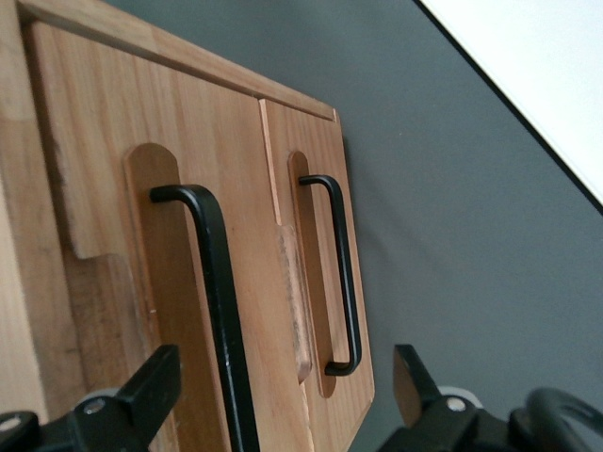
(1) Estimate, in the real 3D scene, the distance from the surface at (x=524, y=217) to the surface at (x=247, y=278). (Unit: inches)
Solution: 10.9 in
(2) Estimate, in the real 3D scene, the distance from the surface at (x=348, y=75) to the surface at (x=524, y=374). (Unit: inches)
Solution: 14.4 in
(3) Estimate, in the real 3D scene, the distance from the surface at (x=283, y=436) to the surface at (x=410, y=359). (Unit: inches)
Solution: 6.6 in
(4) please estimate depth for the surface at (x=476, y=244)
(Unit: inches)
Solution: 14.6 in
(5) Is the surface at (x=410, y=359) in excess of 7 in from the lens? Return a boolean.
Solution: false
(6) Give the depth of the surface at (x=524, y=217) relative to the camera. (Unit: inches)
Solution: 13.7 in
(7) the camera and the surface at (x=524, y=374) more than 7 in apart? Return a boolean.
Solution: true
